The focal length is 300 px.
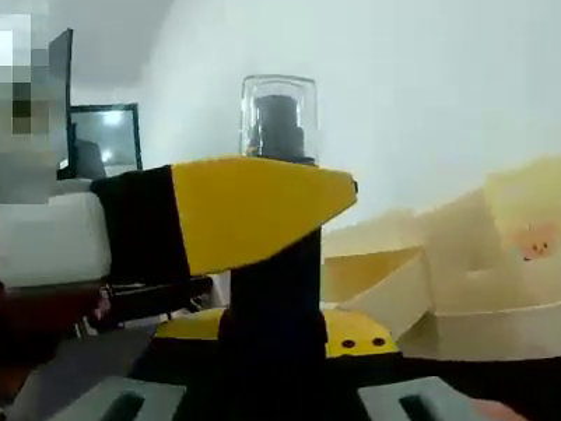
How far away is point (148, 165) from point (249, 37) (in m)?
1.642

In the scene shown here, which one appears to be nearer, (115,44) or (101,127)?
(115,44)

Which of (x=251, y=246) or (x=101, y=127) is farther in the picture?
(x=101, y=127)

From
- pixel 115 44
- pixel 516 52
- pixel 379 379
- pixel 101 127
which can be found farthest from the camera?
pixel 101 127

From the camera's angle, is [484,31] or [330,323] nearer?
[330,323]

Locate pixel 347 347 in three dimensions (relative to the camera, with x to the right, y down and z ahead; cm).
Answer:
(2.0, 4.3, 8.3)

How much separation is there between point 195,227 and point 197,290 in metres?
1.395

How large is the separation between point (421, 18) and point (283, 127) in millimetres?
533

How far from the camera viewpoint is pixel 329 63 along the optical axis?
2.050 ft

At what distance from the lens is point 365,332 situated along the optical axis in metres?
0.088

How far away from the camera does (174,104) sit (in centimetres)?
152.5

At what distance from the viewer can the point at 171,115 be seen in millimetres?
1583

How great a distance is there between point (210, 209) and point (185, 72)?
5.052 feet

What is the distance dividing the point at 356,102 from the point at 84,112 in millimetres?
2554

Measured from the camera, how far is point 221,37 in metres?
1.008

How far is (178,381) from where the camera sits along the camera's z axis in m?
0.063

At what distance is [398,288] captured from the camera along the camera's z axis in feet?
0.693

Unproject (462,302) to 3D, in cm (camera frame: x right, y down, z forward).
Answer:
(19.5, 10.6, 26.6)

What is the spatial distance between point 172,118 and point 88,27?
95.4 centimetres

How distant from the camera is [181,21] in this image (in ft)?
4.394

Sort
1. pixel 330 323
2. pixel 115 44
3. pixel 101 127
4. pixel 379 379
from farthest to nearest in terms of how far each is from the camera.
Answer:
pixel 101 127 → pixel 115 44 → pixel 330 323 → pixel 379 379

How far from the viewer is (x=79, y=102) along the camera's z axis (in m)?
2.054

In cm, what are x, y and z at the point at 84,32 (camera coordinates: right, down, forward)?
(-135.4, -116.3, 141.0)
